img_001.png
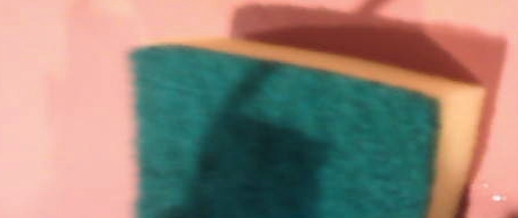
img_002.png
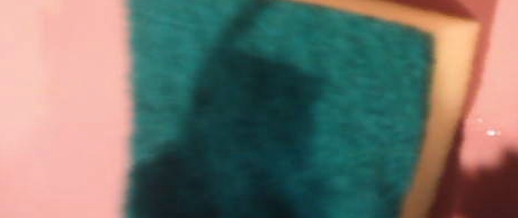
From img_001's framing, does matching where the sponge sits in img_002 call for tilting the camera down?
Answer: Yes
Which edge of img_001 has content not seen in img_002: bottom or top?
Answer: Top
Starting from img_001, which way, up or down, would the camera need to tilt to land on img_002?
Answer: Down
